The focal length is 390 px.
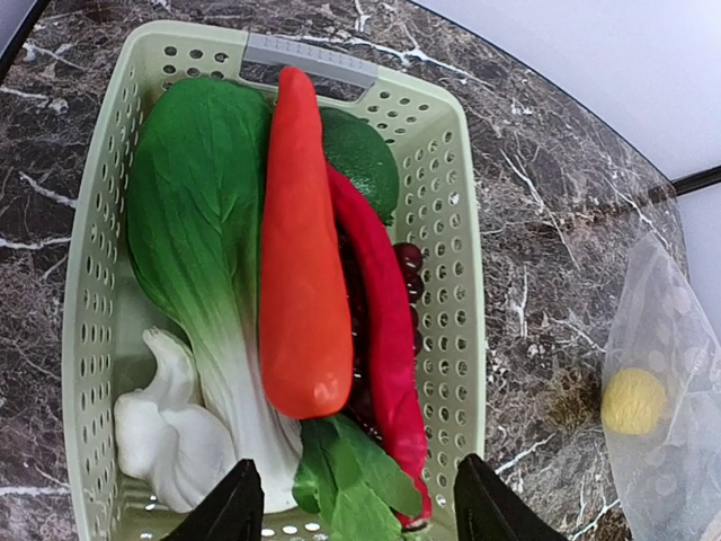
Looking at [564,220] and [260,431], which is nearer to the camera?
[260,431]

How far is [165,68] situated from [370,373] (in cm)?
20.5

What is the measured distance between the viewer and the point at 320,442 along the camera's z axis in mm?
160

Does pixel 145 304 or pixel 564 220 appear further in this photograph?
pixel 564 220

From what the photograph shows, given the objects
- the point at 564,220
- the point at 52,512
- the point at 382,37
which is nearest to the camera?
the point at 52,512

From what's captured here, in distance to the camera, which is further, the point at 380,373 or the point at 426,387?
the point at 426,387

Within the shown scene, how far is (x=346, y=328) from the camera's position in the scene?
0.163 metres

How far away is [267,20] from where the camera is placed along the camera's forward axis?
282 mm

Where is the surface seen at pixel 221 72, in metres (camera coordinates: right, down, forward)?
(-0.076, -0.116, 0.197)

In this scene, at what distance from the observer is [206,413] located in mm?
172

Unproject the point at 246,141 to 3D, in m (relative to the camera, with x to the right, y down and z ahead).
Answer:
(-0.052, -0.065, 0.180)

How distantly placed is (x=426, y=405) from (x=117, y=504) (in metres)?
0.199

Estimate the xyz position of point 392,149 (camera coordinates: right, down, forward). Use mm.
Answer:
(32, -94, 284)

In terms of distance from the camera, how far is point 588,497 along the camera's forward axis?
0.356 meters

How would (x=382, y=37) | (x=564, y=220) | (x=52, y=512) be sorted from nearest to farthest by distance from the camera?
1. (x=52, y=512)
2. (x=382, y=37)
3. (x=564, y=220)

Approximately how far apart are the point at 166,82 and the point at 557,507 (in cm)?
52.3

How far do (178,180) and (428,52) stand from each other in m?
0.311

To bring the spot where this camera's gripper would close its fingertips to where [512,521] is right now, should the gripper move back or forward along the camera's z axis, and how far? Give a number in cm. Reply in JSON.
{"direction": "back", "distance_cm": 3.3}

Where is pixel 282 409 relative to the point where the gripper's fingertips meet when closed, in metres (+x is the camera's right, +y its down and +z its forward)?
(-0.032, 0.005, 0.066)

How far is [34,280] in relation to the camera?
0.599 feet

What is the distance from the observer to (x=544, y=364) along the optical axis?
1.136 ft

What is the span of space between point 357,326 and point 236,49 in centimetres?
16.2

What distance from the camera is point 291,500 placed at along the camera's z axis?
0.174m

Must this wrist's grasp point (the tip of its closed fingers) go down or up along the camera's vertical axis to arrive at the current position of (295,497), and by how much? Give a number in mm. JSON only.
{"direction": "down", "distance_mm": 55}

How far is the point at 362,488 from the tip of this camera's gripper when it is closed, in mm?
68

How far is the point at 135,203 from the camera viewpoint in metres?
0.173

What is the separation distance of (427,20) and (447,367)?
373mm
